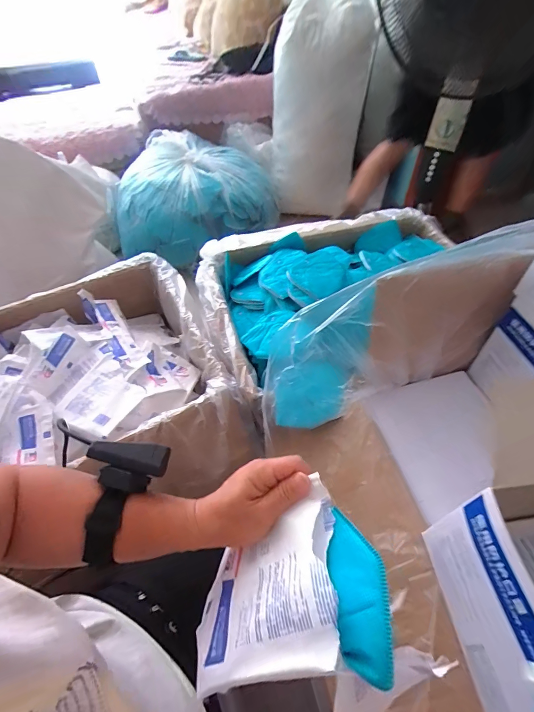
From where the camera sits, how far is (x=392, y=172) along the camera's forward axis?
1536 millimetres

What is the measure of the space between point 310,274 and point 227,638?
1.795 feet

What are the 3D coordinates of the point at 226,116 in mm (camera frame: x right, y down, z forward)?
(-199, -1187, 1757)

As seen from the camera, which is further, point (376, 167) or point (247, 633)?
point (376, 167)

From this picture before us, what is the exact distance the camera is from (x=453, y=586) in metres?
0.385

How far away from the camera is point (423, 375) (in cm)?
59.6

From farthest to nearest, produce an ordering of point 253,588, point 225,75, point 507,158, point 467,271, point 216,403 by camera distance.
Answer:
point 225,75
point 507,158
point 216,403
point 467,271
point 253,588

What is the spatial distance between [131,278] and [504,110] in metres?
1.275

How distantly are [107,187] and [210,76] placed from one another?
0.803 m

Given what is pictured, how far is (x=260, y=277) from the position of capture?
72.0 cm

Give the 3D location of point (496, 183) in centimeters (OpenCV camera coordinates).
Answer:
(101.3, -76.0, 156.6)

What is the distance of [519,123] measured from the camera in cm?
121.7

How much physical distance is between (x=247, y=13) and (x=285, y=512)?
2.734m

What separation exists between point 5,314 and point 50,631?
71.7 cm

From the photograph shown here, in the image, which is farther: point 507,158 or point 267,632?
point 507,158

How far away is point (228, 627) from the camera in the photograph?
280mm

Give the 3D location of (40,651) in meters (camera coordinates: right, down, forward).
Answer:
(-0.123, 0.160, 0.192)

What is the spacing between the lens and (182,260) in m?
1.584

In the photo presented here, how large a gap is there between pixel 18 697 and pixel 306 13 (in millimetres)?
2055

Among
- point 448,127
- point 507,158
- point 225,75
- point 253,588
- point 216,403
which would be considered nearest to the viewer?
point 253,588

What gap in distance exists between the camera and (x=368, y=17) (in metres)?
1.496

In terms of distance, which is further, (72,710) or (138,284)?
(138,284)

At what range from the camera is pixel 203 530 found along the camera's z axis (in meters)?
0.308
